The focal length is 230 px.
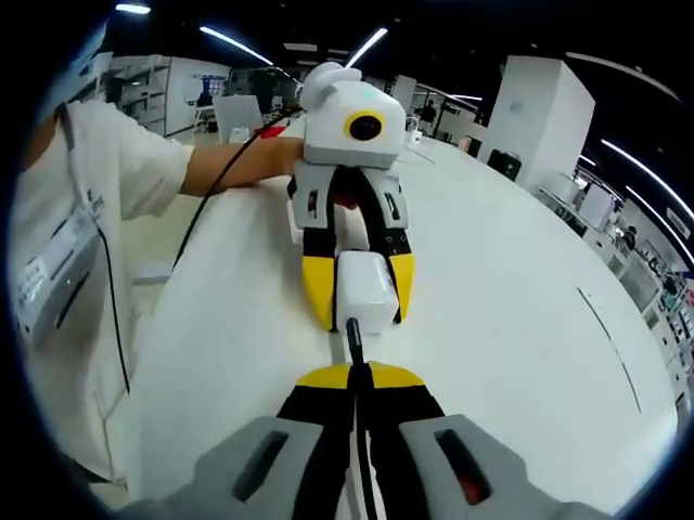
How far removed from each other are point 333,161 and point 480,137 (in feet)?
13.154

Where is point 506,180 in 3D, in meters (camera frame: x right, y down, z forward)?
(0.783, -0.446, 0.979)

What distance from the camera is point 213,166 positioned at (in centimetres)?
26.0

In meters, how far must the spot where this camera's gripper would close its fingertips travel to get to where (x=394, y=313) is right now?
0.029

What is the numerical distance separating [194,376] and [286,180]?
0.993ft

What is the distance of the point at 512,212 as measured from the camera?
48.6 centimetres

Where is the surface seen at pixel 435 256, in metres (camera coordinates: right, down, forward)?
(0.084, -0.009, 0.244)

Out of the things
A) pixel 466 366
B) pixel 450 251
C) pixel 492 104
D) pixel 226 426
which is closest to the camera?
pixel 226 426

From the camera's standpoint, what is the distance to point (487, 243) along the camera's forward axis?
0.305m

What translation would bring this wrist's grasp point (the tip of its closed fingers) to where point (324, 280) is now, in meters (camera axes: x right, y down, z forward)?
(-0.033, -0.045, 0.016)

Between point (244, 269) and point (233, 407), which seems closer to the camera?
point (233, 407)

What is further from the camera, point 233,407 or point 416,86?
point 416,86

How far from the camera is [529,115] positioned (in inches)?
70.67

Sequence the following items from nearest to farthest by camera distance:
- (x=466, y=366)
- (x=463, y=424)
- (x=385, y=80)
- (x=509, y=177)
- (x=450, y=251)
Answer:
(x=463, y=424)
(x=466, y=366)
(x=450, y=251)
(x=509, y=177)
(x=385, y=80)

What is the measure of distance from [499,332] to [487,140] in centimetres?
358.9

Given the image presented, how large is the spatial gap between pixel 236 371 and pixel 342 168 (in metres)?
0.171

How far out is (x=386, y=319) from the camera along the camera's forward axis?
0.139 metres

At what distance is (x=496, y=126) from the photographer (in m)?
2.419

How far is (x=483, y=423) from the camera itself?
10.7 centimetres

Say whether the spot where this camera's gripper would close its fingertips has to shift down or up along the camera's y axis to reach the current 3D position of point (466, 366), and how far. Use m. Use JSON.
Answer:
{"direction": "down", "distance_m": 0.019}

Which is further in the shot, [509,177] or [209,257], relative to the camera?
[509,177]

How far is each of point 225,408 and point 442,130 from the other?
6237 millimetres

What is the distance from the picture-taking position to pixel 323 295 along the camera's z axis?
14.2cm

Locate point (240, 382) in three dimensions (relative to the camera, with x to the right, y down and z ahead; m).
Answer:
(-0.068, 0.068, 0.105)

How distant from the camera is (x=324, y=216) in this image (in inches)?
6.31

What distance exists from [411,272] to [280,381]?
11.4 cm

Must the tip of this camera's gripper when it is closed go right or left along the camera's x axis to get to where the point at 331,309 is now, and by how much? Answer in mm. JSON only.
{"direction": "left", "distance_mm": 29}
